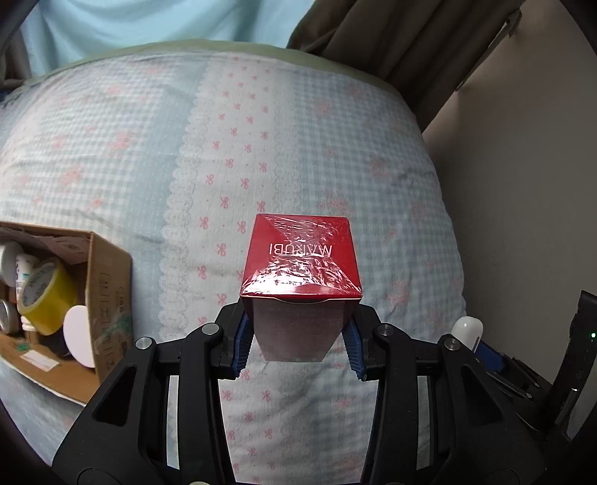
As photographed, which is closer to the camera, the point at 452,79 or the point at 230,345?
the point at 230,345

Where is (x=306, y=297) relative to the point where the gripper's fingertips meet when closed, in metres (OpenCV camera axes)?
(0.003, -0.013, -0.059)

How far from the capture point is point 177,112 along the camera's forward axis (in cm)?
30.6

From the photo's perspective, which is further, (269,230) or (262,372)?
(262,372)

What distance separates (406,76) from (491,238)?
0.528m

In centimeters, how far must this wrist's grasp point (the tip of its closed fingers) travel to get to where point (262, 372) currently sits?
17.8

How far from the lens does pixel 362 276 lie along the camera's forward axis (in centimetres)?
30.4

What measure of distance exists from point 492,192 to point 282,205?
20.86 inches

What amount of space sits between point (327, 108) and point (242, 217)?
27.2 centimetres

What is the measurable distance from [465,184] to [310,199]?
49.5 cm

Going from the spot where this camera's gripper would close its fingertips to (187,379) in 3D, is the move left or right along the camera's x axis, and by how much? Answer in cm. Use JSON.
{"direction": "left", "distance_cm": 3.1}

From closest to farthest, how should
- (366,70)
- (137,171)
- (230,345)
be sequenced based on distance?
(230,345) < (137,171) < (366,70)

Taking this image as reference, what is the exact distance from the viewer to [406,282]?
0.317m

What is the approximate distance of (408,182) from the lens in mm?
390

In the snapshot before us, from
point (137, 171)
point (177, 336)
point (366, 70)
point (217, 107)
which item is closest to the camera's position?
point (177, 336)

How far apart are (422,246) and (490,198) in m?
0.308

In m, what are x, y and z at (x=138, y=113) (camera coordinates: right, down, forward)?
(-0.276, -0.196, 0.286)

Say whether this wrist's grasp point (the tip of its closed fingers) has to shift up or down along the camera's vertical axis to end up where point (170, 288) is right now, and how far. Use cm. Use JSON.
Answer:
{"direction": "down", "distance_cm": 3.7}

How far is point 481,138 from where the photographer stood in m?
0.440

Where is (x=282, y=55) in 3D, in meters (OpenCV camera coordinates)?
(-0.039, -0.398, 0.420)

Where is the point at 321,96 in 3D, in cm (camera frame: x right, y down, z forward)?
(4.5, -26.2, 40.2)

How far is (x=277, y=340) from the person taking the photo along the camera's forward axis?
0.100 meters

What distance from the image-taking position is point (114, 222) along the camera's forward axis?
231mm

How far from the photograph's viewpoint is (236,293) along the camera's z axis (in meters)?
0.256

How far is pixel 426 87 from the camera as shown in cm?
52.2

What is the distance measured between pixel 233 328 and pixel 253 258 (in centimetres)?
2.8

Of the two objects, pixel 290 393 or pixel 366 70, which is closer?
pixel 290 393
